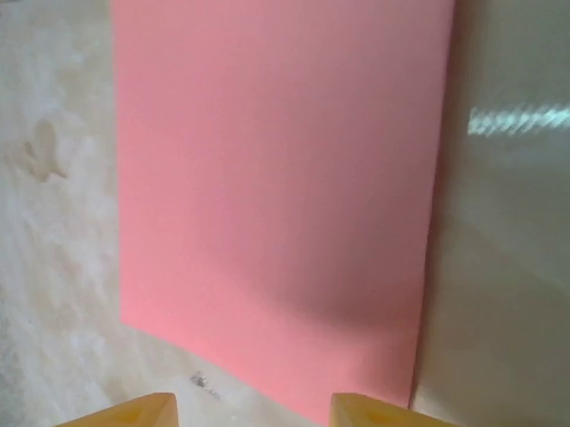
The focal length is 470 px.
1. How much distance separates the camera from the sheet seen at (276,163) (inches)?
~4.3 inches.
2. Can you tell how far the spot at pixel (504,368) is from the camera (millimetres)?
~84 millimetres.
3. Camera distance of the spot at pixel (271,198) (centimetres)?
~11.3 centimetres.
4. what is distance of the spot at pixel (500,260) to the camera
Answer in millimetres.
~81 millimetres.
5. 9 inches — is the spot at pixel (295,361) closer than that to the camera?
Yes.
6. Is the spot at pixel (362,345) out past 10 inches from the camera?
No.
